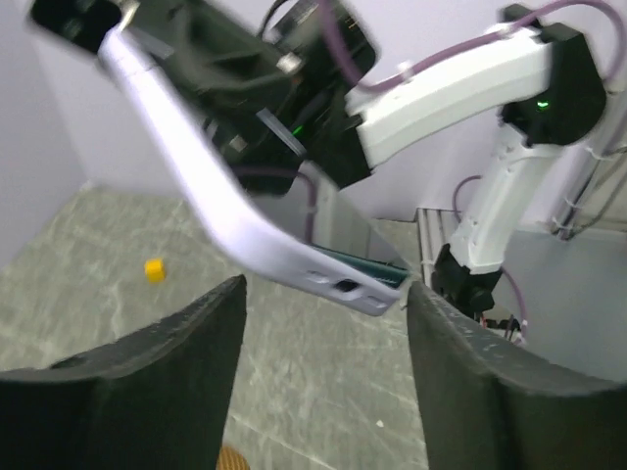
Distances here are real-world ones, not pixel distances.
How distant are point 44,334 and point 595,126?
2.479ft

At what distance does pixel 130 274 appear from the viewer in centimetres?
73.3

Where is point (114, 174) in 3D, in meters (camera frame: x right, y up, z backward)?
(-0.421, 0.128, -0.926)

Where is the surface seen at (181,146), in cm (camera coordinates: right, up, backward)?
(-3.5, 2.4, -11.6)

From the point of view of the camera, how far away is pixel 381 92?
1.189 ft

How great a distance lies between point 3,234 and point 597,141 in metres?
1.02

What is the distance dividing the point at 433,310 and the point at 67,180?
0.94 m

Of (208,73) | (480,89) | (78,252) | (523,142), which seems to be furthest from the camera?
(78,252)

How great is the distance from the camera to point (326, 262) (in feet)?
0.34

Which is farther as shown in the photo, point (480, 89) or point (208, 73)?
point (480, 89)

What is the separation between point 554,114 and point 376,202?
52.1 cm

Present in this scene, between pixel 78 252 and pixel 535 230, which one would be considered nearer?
pixel 78 252

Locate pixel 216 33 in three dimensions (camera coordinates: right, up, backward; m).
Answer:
(-0.052, 0.107, -0.229)

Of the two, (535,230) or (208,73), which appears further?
(535,230)

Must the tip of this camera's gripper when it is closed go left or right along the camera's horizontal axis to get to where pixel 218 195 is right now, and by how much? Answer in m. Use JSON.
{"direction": "left", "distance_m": 0.027}

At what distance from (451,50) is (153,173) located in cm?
71.1

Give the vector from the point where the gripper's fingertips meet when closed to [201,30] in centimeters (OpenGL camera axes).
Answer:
(-6.3, 12.6, -7.7)

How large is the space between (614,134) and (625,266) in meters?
0.27

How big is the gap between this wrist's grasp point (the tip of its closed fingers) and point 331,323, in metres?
0.53

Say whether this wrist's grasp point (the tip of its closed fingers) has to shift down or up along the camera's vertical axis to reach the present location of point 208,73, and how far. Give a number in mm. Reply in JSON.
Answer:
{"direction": "up", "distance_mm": 84}

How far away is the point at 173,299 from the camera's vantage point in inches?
27.31

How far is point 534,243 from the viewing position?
817mm

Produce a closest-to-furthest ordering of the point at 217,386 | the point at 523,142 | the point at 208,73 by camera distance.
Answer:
the point at 217,386
the point at 208,73
the point at 523,142

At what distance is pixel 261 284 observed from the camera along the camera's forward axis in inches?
28.43

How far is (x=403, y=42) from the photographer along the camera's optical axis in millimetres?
676

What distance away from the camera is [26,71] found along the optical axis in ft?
2.46

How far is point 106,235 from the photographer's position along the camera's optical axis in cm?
80.5
